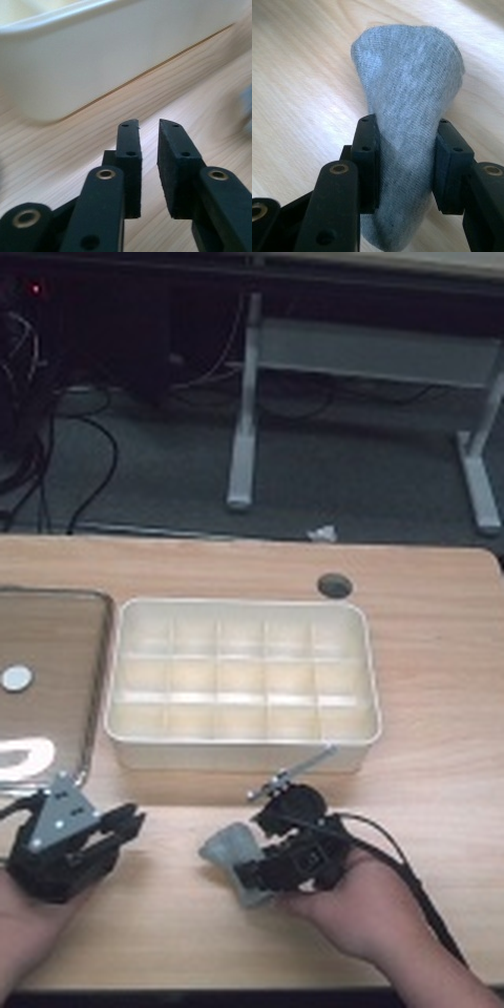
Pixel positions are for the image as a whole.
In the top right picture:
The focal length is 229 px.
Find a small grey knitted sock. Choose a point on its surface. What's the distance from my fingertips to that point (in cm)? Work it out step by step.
Where the fingertips would meet: pixel (400, 139), depth: about 11.2 cm
Small grey knitted sock: pixel (408, 105), depth: about 8.1 cm
Forward = object depth - fingertip depth = 8.1 - 11.2 = -3.1 cm
Right of the fingertips: about 0.0 cm
Down from the fingertips: about -1.4 cm
Total distance = sqrt(forward^2 + right^2 + down^2) = sqrt((-3.1)^2 + 0.0^2 + (-1.4)^2) = 3.4 cm
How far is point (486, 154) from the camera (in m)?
0.115
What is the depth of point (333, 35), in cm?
14.7
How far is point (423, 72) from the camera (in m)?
0.081
